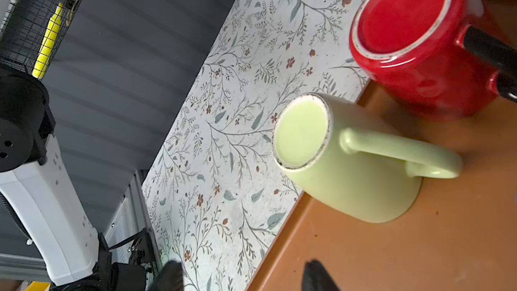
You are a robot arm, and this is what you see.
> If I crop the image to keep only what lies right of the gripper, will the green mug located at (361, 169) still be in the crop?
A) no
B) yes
B) yes
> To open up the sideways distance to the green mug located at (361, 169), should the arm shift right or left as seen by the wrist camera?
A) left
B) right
A) left
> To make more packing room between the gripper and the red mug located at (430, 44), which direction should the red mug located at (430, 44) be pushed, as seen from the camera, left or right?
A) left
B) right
B) right
